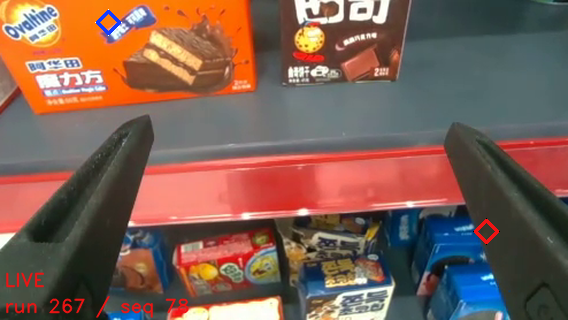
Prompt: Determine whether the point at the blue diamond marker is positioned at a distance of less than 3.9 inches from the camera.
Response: no

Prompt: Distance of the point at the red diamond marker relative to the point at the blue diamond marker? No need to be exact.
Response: 9 inches

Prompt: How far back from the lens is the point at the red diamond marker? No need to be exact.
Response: 4 inches

